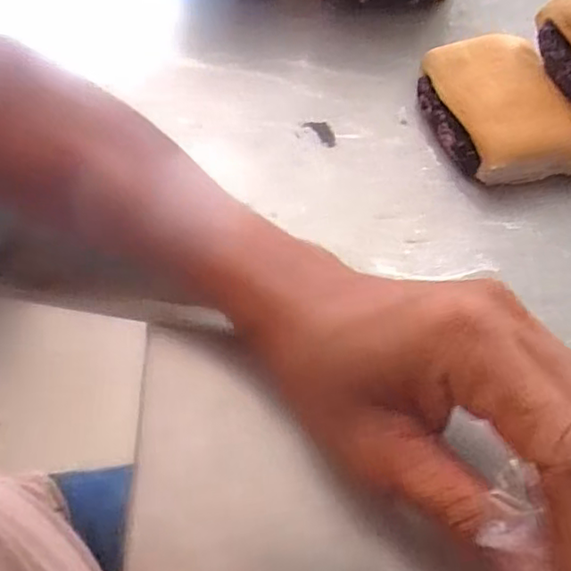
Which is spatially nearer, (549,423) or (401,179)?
(549,423)

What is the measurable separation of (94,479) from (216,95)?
1.034ft

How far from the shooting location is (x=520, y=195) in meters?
0.36

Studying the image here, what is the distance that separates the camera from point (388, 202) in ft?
1.19

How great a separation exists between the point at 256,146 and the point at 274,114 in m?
0.03

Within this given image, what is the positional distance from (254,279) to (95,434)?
1.552ft

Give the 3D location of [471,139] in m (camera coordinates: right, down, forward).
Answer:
(0.110, -0.086, 0.352)

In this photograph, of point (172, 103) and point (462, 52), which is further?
point (172, 103)

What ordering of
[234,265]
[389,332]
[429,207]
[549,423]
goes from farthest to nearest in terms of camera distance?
[429,207]
[234,265]
[389,332]
[549,423]

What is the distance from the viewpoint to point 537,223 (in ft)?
1.15

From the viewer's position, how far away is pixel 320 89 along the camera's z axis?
41.5 centimetres

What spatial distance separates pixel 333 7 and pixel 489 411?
0.38m

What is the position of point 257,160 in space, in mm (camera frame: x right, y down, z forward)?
(-18, -81, 389)

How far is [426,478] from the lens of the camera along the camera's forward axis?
0.648 feet

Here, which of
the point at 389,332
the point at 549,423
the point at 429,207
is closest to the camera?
the point at 549,423

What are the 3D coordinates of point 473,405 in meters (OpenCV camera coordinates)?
(0.055, 0.034, 0.182)

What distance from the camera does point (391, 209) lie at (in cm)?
35.9

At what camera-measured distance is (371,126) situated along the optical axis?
0.40m

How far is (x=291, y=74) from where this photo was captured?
1.391 ft

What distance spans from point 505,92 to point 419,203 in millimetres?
83

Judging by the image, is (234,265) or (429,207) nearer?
(234,265)

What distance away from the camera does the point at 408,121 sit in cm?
39.2

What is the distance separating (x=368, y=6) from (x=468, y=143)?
0.550 feet
